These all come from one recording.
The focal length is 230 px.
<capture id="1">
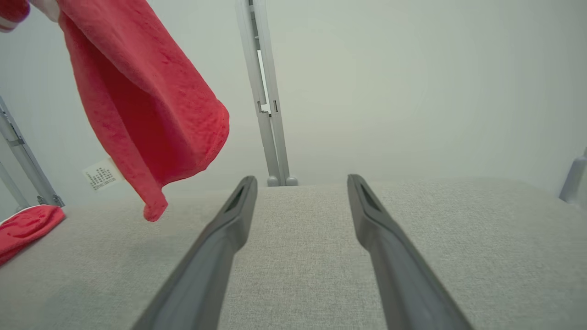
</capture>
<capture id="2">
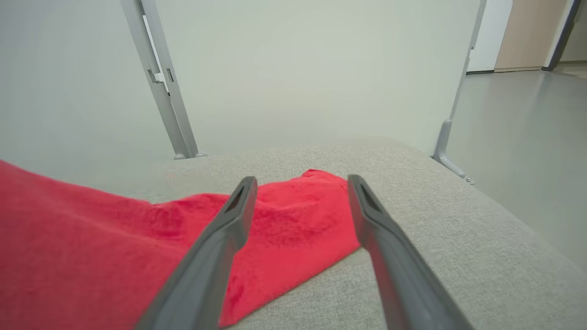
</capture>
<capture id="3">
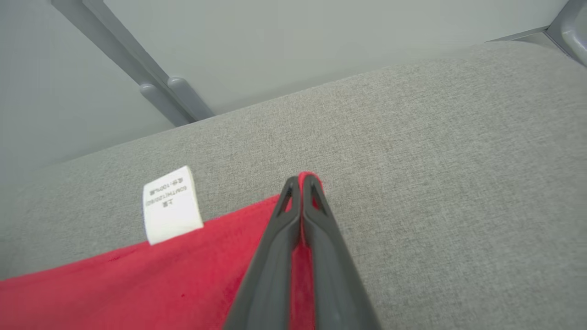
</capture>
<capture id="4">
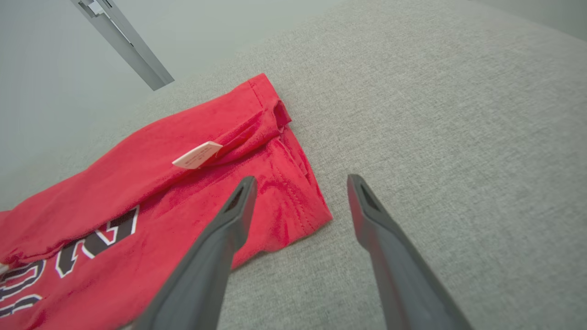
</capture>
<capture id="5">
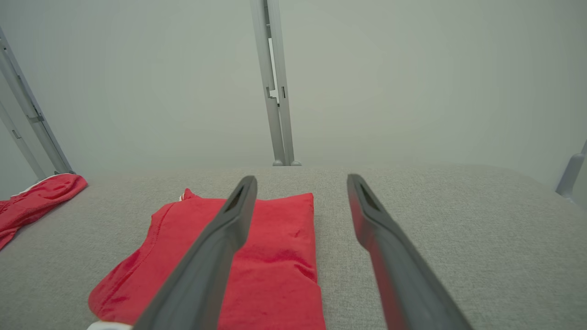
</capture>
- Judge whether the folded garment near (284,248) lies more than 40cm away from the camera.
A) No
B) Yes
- A
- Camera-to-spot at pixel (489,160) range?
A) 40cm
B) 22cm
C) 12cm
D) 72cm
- D
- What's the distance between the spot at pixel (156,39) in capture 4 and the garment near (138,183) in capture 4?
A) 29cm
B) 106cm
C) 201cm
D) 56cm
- D
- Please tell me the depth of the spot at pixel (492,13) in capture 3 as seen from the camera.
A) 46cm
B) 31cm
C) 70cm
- A
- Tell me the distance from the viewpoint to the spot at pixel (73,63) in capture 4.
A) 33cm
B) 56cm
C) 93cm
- B
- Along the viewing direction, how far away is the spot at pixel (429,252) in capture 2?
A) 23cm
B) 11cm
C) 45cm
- A
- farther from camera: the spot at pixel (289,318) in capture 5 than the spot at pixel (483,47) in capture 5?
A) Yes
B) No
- B
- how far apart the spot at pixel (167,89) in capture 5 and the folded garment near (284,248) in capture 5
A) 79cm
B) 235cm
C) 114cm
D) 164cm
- A
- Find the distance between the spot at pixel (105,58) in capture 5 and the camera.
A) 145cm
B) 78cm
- B
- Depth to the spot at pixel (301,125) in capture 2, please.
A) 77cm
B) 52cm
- A
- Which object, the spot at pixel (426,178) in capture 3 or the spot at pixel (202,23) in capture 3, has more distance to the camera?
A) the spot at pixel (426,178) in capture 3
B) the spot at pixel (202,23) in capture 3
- B
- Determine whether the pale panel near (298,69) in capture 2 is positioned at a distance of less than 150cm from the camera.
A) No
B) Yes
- B
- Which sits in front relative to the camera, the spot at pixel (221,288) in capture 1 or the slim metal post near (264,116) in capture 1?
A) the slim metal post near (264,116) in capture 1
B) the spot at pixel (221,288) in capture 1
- B
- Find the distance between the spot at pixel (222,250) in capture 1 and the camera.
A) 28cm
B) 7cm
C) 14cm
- B
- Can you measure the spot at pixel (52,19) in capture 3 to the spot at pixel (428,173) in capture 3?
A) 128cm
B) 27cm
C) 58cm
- C
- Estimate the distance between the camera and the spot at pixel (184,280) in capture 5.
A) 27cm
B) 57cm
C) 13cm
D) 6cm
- D
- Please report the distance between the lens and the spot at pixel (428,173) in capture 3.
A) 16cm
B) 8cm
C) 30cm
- A
